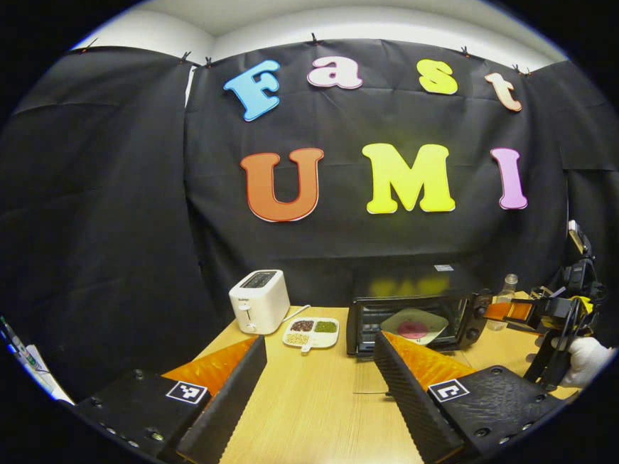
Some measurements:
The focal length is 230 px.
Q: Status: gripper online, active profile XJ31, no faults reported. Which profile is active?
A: The active profile is XJ31.
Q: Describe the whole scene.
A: Two black gripper fingers with orange parts reach over a light wooden table. On the table are a white toaster, a small divided dish of food and a dark toaster oven. Behind them hangs a black cloth with big colorful letters spelling "Fast UMI".
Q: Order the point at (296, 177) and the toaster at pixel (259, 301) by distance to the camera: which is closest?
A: the toaster at pixel (259, 301)
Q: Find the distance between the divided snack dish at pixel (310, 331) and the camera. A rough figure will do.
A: roughly 58 centimetres
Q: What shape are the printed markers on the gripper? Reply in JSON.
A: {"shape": "square"}
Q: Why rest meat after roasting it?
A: Resting lets the juices settle so the meat stays moister when it is cut.
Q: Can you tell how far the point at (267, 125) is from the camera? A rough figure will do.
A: roughly 80 centimetres
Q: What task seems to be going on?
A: It looks like a gripper is being used for a kitchen task at a table, perhaps involving the oven.
